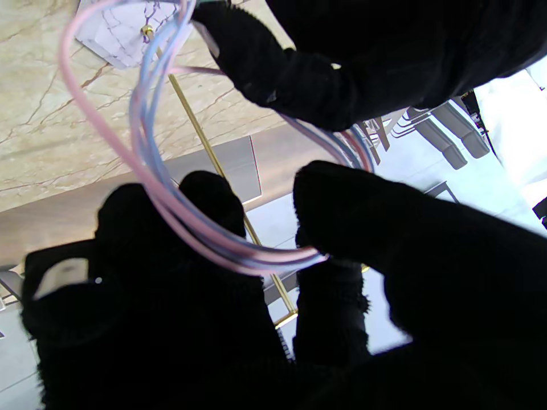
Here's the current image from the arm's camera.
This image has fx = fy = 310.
Verify: the spot at pixel (321, 182) has smaller depth from the camera than the spot at pixel (544, 361). Answer in JSON.
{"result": false}
For the log: distance between the spot at pixel (544, 361) and the spot at pixel (33, 105) (millimeters)? Answer in JSON.
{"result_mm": 347}
How distant is the spot at pixel (321, 182) from the spot at pixel (373, 254) (millimeters)? Answer in JSON.
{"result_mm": 23}
depth from camera for the spot at pixel (30, 116)
(Unit: millimeters) Answer in JSON.
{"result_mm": 265}
Which is farther away in this picture, the spot at pixel (504, 195) or the spot at pixel (9, 86)? Answer in JSON.
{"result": "spot at pixel (504, 195)"}
How far back from the lens is the spot at pixel (373, 254) (millimeters)? Answer in JSON.
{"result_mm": 71}
Estimate the distance between the camera and the spot at pixel (33, 105). (Unit: millimeters) Answer in JSON.
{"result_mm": 256}
